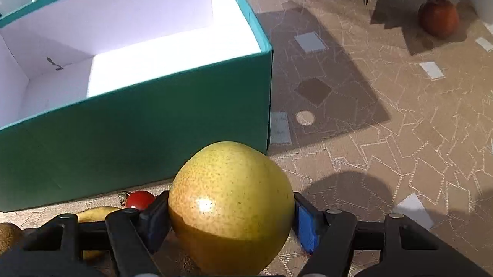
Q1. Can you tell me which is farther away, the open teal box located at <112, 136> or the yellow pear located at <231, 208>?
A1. the open teal box

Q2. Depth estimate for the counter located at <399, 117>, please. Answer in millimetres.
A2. Estimated at 256 mm.

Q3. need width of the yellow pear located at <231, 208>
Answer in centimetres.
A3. My estimate is 5.5 cm.

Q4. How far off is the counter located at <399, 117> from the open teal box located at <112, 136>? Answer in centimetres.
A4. Best guess: 26.3 cm.

